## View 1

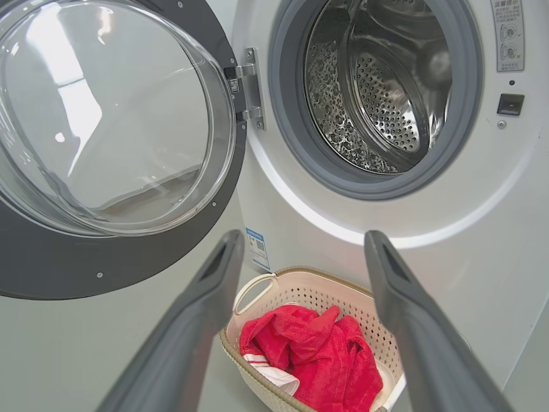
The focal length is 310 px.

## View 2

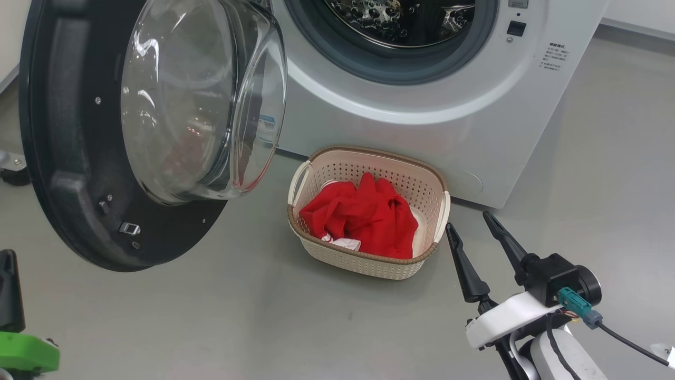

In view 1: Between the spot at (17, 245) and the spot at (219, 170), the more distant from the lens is the spot at (219, 170).
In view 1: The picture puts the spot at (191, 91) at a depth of 45.5 cm.
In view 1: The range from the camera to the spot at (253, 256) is 78.0 cm.
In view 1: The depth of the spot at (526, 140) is 31.9 cm.
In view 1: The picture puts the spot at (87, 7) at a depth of 35.0 cm.
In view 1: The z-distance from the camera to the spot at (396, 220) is 47.3 cm.
